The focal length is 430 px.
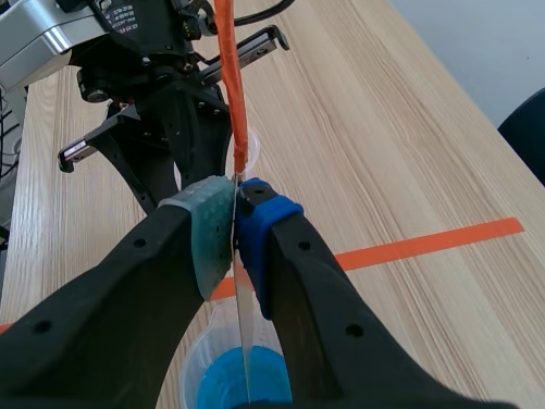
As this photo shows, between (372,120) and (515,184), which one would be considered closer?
(515,184)

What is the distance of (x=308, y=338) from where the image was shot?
2.84 inches

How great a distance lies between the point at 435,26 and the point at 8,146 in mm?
1392

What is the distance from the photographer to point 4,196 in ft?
4.38

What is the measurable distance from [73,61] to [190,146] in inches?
2.80

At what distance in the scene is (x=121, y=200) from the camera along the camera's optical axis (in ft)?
1.54

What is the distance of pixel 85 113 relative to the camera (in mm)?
548

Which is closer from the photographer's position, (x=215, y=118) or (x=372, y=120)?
(x=215, y=118)

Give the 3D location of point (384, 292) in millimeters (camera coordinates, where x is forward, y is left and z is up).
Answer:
(417, -109, -85)

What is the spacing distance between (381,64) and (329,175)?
240mm

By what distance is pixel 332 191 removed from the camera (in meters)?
0.49

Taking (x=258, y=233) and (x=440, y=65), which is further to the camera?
(x=440, y=65)

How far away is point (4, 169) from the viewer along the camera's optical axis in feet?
4.60

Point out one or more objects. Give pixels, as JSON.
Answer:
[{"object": "plate", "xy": [244, 345]}, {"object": "orange ribbon", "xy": [227, 36]}, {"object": "blue solution", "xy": [244, 394]}]

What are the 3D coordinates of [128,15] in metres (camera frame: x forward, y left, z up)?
(0.225, 0.078, 0.102)

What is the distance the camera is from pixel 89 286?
0.242 ft

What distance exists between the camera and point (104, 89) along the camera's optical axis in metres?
0.22

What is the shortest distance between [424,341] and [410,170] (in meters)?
0.21
